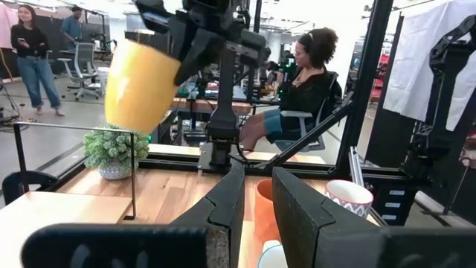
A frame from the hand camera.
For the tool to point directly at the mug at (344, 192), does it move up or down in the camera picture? down
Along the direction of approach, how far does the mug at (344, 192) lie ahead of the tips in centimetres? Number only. 29.4
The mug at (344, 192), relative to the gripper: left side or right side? right
